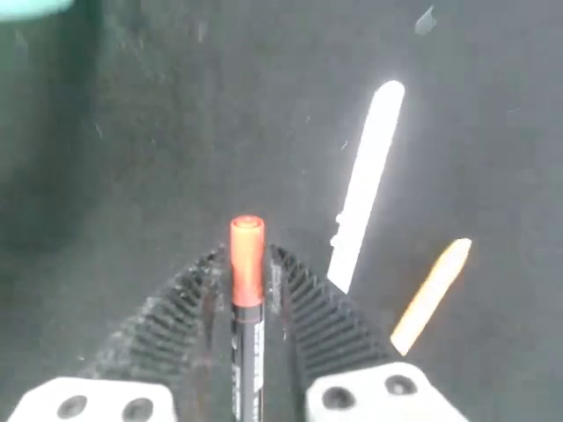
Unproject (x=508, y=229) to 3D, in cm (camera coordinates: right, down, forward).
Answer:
(13.3, 1.4, 23.1)

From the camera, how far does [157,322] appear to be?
95mm

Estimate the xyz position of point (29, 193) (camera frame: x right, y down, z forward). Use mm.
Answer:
(-114, -5, 185)

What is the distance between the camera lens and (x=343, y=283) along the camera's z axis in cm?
21.8

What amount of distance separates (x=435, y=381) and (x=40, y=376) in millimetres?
213

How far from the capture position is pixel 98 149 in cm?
18.7

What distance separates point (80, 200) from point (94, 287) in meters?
0.043

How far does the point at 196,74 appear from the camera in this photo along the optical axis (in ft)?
0.624

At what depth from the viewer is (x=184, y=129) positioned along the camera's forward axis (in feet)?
0.632

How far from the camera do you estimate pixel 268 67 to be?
196mm

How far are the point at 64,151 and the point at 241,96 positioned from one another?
8.6cm

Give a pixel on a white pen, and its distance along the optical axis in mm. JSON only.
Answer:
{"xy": [365, 185], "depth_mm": 212}

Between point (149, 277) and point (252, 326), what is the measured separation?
0.088 metres

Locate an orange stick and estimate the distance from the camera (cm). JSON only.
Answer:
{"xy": [431, 294], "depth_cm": 22.5}

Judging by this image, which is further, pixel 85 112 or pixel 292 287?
pixel 85 112

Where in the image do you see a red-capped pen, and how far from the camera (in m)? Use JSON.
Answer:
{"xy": [247, 251], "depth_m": 0.125}

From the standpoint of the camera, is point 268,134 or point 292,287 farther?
point 268,134

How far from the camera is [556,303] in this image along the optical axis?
0.244 metres

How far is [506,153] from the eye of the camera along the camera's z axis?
225 mm
